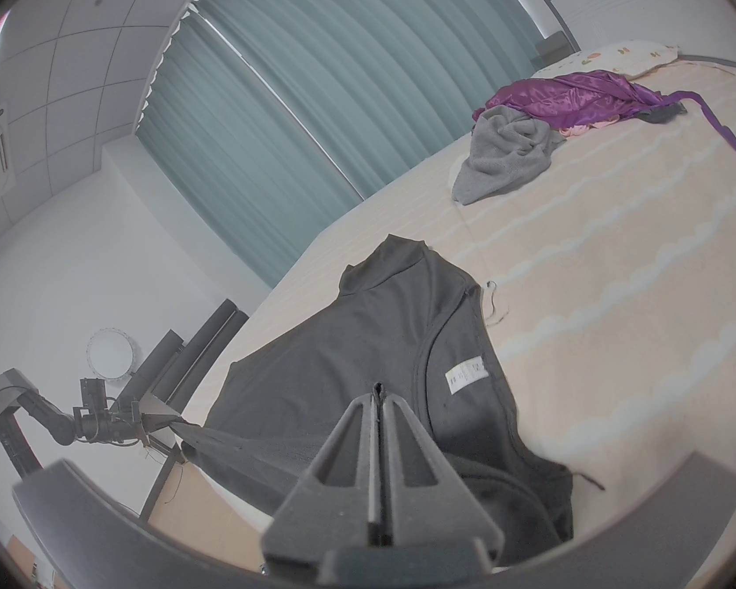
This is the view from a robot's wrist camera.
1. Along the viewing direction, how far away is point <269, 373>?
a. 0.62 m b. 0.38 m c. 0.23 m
b.
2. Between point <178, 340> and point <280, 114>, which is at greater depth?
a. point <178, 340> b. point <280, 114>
a.
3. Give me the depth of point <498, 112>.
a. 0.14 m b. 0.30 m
b.
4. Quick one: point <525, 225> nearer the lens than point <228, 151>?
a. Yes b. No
a.
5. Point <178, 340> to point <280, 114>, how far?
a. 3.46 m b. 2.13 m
b.
